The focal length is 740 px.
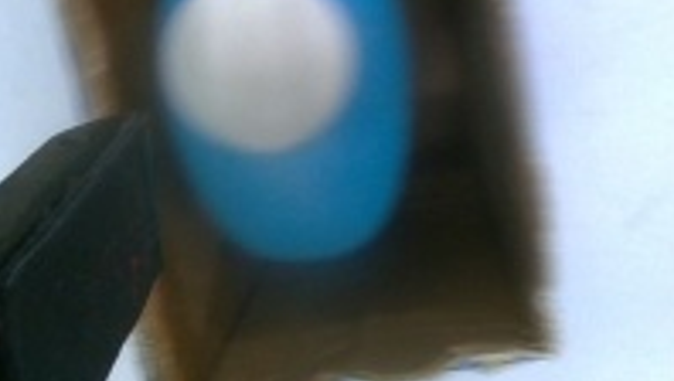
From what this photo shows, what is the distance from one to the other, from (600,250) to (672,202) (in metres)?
0.038

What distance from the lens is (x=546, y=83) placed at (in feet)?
1.030

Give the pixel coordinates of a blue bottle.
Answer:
[301, 96]

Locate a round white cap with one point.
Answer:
(260, 56)

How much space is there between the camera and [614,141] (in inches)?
12.53

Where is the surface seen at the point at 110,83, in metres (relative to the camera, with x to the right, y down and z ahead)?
(-0.057, -0.027, 0.185)

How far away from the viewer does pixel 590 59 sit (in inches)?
12.22

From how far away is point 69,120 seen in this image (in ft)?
1.153

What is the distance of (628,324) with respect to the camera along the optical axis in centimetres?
33.8

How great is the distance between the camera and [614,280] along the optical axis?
0.334 meters

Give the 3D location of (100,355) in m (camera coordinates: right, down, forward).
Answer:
(-0.027, 0.018, 0.087)

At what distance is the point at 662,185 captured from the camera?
0.322 meters

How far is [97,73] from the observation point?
181 millimetres
